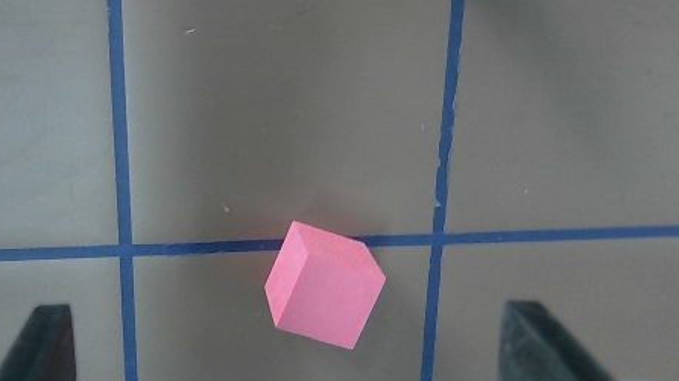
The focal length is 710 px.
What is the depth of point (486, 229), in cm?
55.1
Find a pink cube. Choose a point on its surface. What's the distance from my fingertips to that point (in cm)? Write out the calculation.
Where the fingertips would meet: pixel (286, 315), depth ≈ 15.9 cm
Pink cube: pixel (325, 281), depth ≈ 47.7 cm
Ahead = object depth − fingertip depth = 47.7 − 15.9 = 31.8 cm
Right of the fingertips ≈ 4.9 cm
Down from the fingertips ≈ 5.4 cm
Total distance = √(ahead² + right² + down²) = √(31.8² + 4.9² + 5.4²) = 32.6 cm
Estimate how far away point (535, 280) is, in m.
0.566
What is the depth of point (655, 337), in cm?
59.2
